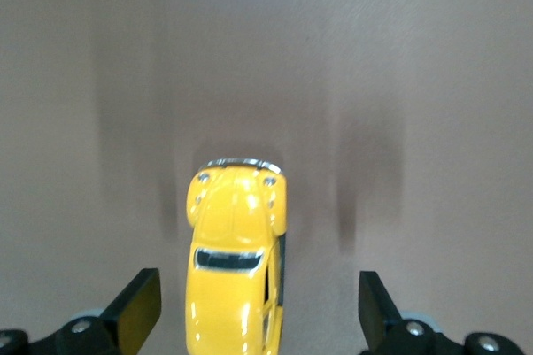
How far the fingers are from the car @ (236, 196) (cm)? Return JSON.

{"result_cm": 4.4}

